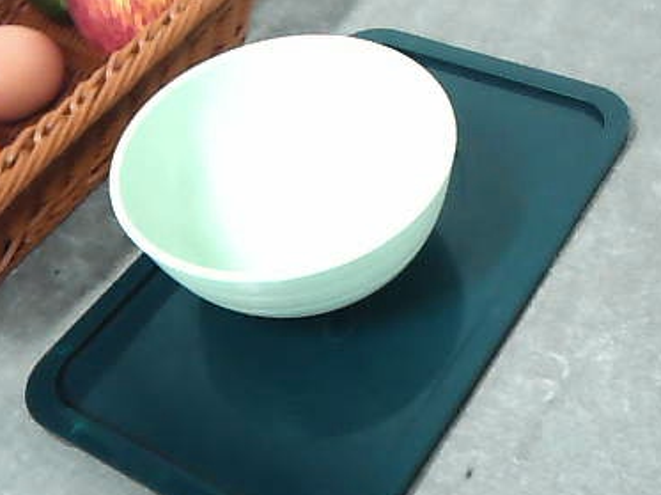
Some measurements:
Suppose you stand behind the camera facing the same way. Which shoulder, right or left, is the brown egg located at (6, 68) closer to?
left
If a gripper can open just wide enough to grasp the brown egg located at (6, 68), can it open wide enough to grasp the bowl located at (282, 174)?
no
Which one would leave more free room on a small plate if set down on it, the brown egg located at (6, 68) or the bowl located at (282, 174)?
the brown egg
